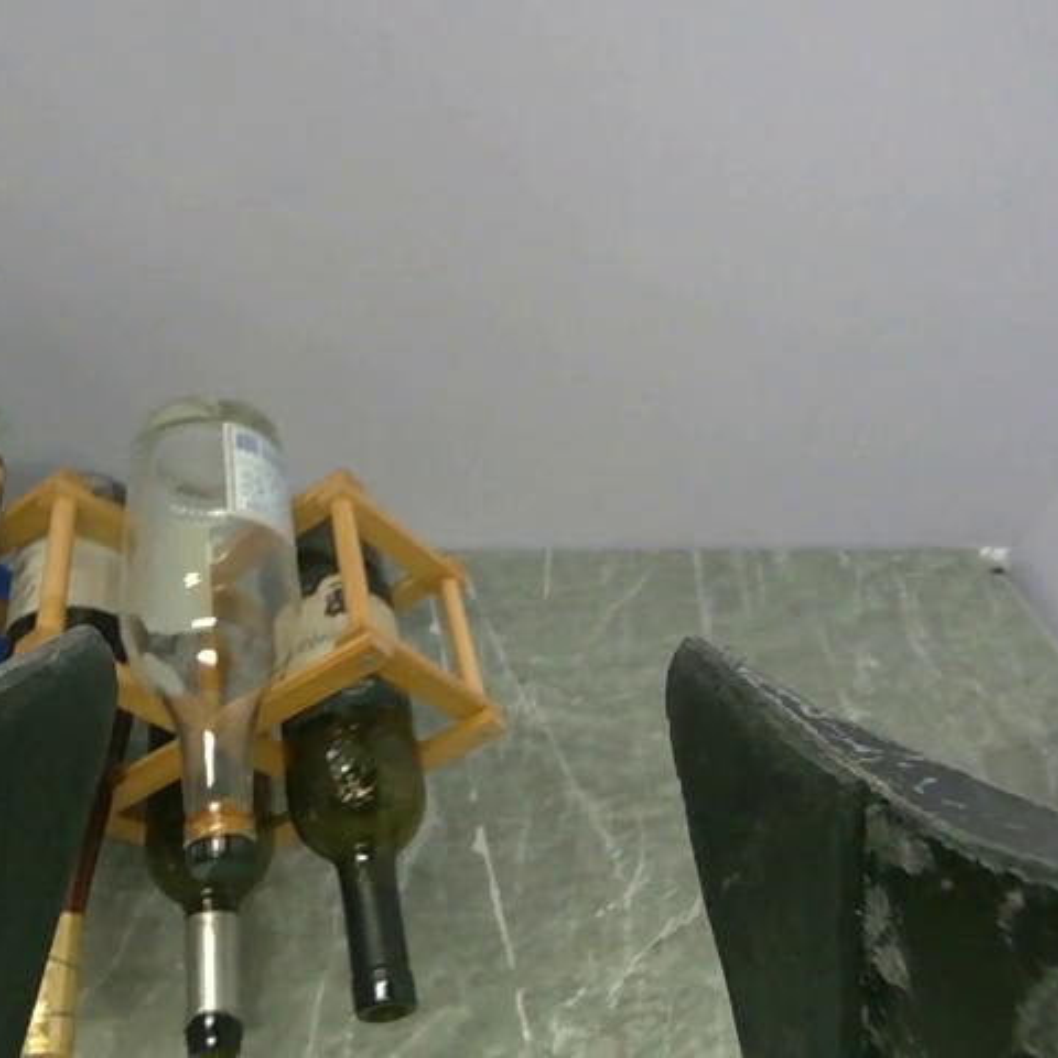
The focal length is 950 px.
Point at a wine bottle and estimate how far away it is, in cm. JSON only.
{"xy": [212, 578], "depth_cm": 46.1}
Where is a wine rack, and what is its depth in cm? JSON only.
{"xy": [56, 516], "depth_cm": 50.2}
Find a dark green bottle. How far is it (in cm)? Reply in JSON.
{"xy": [355, 772], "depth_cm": 49.0}
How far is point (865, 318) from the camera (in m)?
0.77
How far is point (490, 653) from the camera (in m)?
0.79
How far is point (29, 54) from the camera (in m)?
0.54
